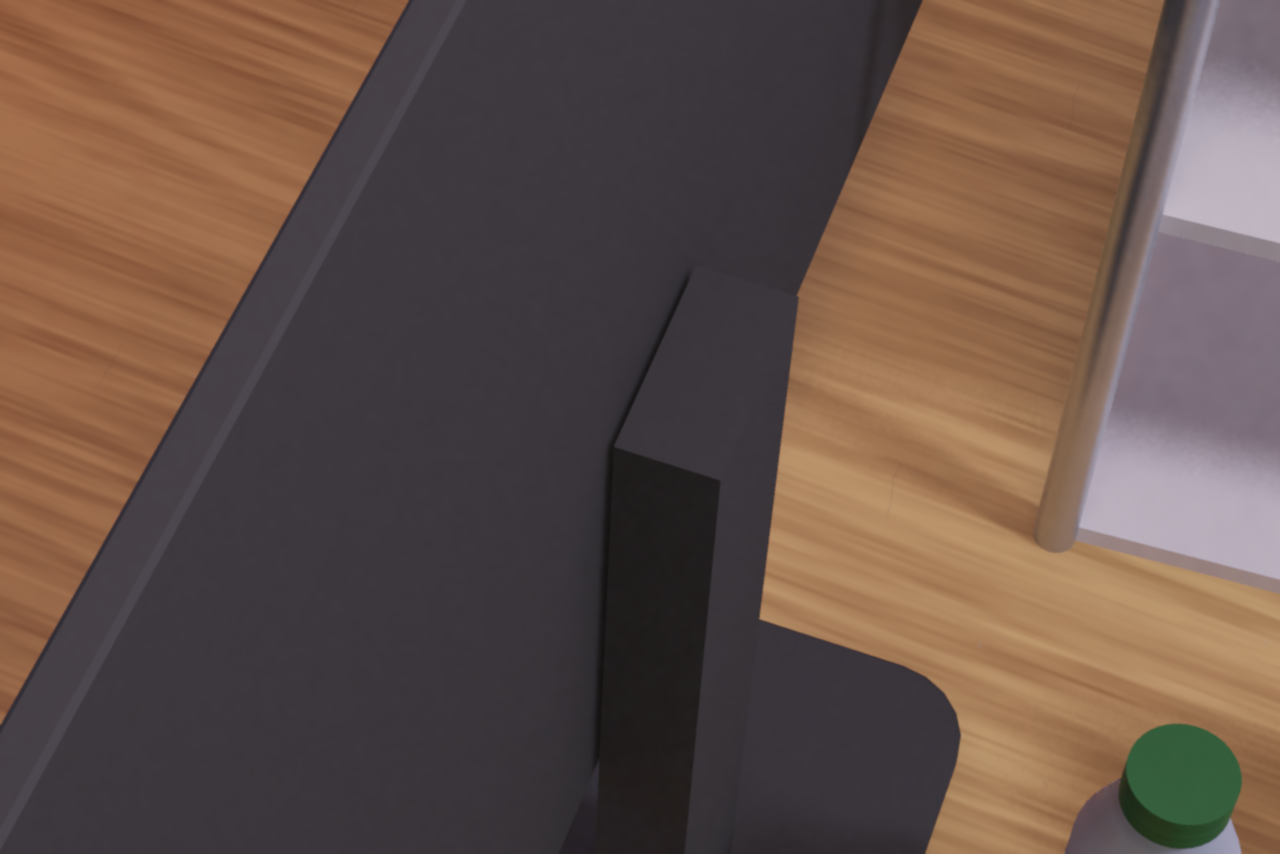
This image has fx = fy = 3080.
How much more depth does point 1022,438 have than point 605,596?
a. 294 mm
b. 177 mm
a. 294 mm

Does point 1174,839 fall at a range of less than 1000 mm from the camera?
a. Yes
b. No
a. Yes

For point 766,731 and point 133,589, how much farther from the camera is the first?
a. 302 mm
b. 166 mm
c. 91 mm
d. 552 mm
d. 552 mm

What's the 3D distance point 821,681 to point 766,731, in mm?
25 mm

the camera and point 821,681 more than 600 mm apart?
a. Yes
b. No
a. Yes

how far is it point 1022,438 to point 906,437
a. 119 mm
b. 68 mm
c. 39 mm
c. 39 mm

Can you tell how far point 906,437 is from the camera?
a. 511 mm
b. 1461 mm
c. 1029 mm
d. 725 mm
c. 1029 mm

